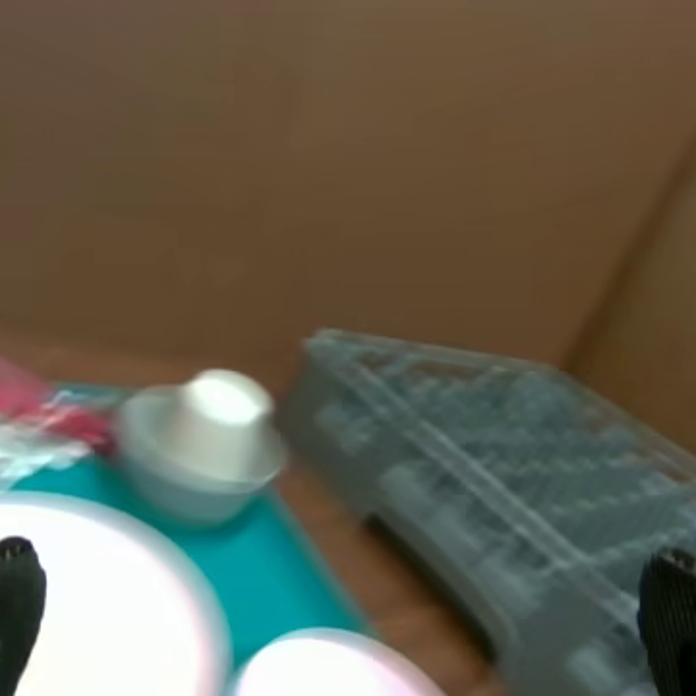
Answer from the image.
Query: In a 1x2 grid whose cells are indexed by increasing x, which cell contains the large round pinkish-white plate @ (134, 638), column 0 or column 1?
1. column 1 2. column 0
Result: 2
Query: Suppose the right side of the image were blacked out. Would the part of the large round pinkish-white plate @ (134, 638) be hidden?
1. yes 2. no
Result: 2
